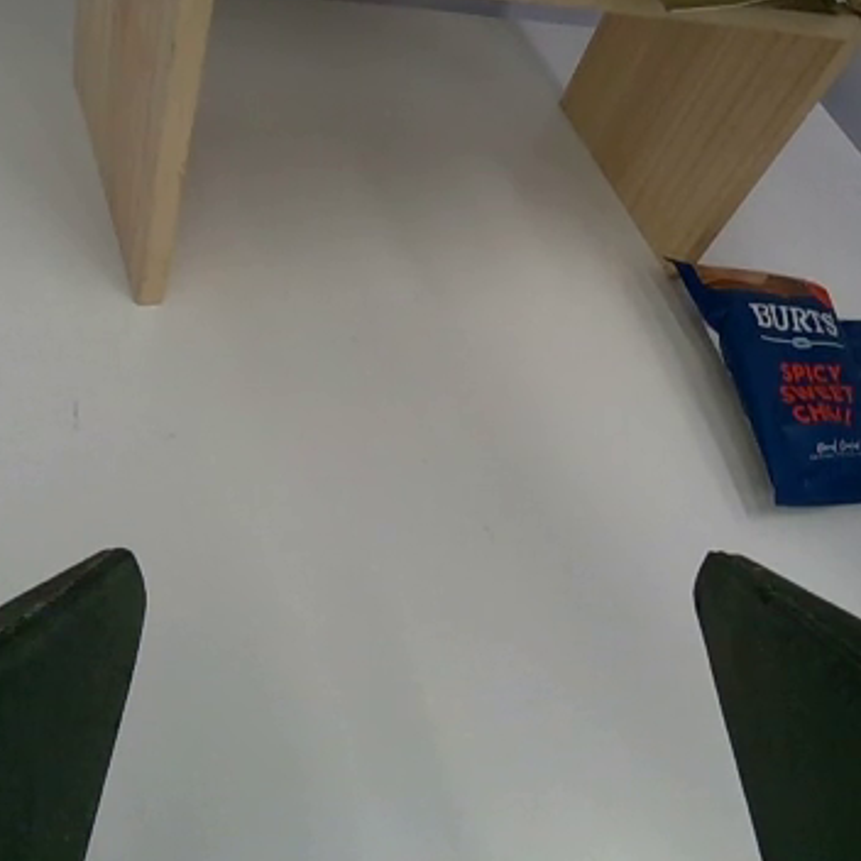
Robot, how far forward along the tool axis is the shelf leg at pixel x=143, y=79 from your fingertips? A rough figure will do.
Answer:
34 centimeters
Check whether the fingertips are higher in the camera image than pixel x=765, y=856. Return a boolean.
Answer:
true
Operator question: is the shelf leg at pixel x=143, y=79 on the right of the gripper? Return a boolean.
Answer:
false
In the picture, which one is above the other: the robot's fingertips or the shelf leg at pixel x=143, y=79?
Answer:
the shelf leg at pixel x=143, y=79
